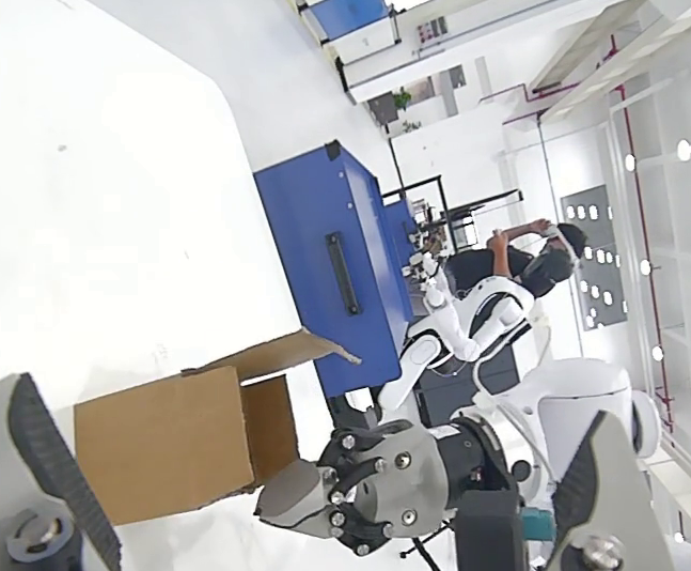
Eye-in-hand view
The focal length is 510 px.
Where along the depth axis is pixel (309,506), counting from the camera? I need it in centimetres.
The distance from the camera to pixel (309,506) is 28.7cm.
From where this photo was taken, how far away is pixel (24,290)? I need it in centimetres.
The photo places pixel (24,290) at a depth of 30.3cm.
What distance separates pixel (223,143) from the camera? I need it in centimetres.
The photo places pixel (223,143) at a depth of 72.2cm.
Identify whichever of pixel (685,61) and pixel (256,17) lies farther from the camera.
Looking at pixel (685,61) and pixel (256,17), the one further back is pixel (685,61).
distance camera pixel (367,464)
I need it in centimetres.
Pixel (367,464) has a depth from the camera of 29.7cm.
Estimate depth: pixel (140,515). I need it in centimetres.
The photo places pixel (140,515) at a depth of 26.5cm.
